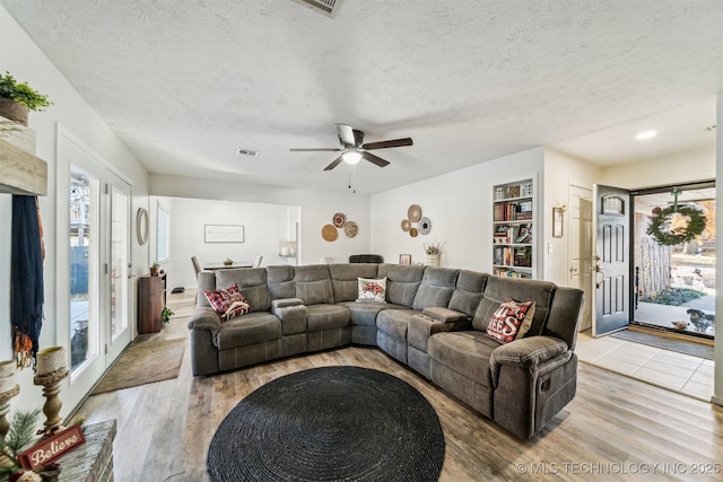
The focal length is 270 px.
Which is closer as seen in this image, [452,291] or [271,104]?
[271,104]

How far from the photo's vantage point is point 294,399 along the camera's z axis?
2.39 metres

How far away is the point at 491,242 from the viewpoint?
159 inches

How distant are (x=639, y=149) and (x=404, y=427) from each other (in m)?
4.59

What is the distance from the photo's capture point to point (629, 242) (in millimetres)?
4438

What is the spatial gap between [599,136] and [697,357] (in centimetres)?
289

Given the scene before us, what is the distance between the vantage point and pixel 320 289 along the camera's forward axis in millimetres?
3998

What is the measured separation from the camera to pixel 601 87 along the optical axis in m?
2.15

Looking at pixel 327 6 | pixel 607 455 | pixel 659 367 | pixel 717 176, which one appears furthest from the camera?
pixel 659 367

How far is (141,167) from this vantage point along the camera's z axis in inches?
167

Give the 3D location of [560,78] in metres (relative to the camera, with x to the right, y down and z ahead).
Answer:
(1.49, -1.22, 2.03)

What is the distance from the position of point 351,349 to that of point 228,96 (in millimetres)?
3085

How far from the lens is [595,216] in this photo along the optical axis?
12.6 ft

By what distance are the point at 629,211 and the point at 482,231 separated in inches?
97.7

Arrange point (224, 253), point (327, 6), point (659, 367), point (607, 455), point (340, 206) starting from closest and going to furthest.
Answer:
point (327, 6) < point (607, 455) < point (659, 367) < point (340, 206) < point (224, 253)

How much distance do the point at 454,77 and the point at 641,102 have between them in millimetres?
1785

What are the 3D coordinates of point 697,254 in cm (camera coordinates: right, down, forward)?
(511, 21, 414)

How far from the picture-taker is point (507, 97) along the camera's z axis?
230 cm

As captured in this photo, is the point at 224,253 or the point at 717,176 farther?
the point at 224,253

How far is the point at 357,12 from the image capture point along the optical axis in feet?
4.72

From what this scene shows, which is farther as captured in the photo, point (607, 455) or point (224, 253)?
point (224, 253)

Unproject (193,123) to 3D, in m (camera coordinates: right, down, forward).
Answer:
(-1.74, -1.22, 2.82)

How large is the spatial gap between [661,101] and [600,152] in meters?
1.59
